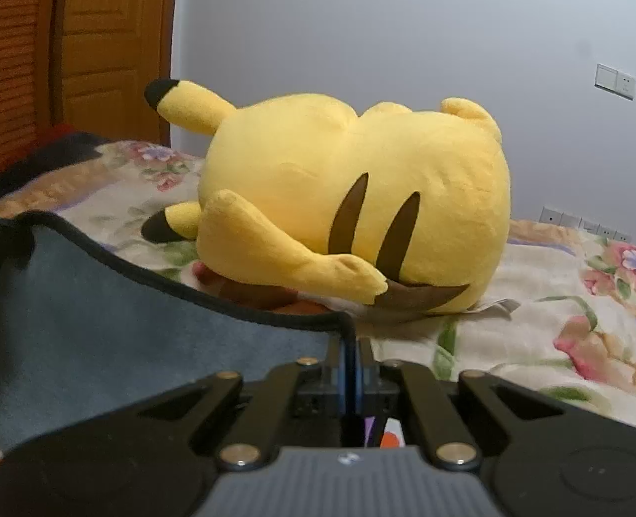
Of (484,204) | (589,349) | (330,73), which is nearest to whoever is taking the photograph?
(484,204)

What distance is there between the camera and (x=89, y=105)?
1273 mm

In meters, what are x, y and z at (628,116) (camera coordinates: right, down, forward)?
(1.142, -0.539, 0.929)

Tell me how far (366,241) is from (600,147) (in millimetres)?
1266

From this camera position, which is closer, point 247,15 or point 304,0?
point 304,0

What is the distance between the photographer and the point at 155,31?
4.654 ft

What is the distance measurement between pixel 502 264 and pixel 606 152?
3.401 ft

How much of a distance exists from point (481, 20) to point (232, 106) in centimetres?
113.4

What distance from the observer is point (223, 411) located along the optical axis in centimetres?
7.6

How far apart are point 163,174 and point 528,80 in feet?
4.039

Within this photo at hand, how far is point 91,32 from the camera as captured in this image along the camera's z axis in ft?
3.643

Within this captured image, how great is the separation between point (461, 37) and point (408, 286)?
119.5 cm

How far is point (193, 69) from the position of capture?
63.22 inches

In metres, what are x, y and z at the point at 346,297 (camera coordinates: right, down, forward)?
(0.028, 0.038, 0.359)

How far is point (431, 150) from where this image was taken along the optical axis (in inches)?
13.35

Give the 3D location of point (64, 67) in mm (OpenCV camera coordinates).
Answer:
(-1042, -757, 1076)

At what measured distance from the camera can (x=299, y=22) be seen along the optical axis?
1.315 meters

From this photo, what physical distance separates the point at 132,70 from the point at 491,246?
5.668 feet

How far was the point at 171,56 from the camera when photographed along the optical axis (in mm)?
1579

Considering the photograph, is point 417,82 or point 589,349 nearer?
point 589,349

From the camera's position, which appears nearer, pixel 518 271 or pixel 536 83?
pixel 518 271

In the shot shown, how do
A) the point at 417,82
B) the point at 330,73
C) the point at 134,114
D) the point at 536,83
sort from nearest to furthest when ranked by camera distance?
the point at 536,83 < the point at 417,82 < the point at 330,73 < the point at 134,114

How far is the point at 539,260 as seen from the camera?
0.524 metres
